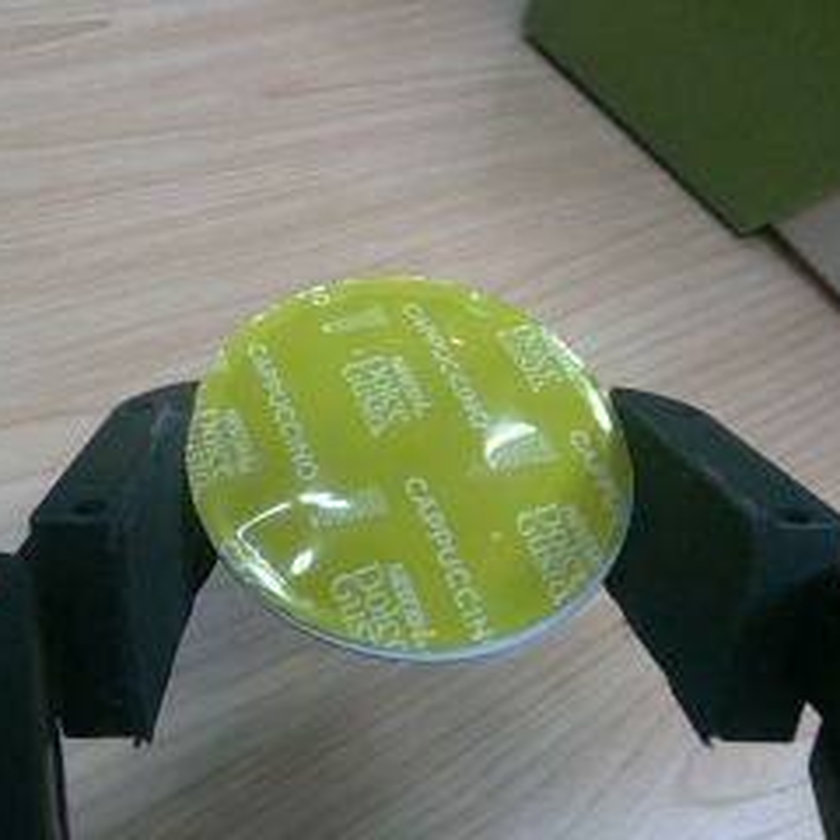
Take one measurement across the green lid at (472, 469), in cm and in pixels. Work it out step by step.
Actual span ≈ 5.3 cm
Endpoints: (190, 469), (628, 469)
Span in pixels = 628 - 190 = 438 px
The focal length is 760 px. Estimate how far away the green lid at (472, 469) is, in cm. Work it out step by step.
Depth = focal length · actual span / span in pixels = 760 · 5.3 / 438 = 9.2 cm
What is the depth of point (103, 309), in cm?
18.7
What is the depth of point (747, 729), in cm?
7.6
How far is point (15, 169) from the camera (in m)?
0.211
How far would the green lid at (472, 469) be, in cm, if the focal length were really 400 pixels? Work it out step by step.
Depth = focal length · actual span / span in pixels = 400 · 5.3 / 438 = 4.8 cm
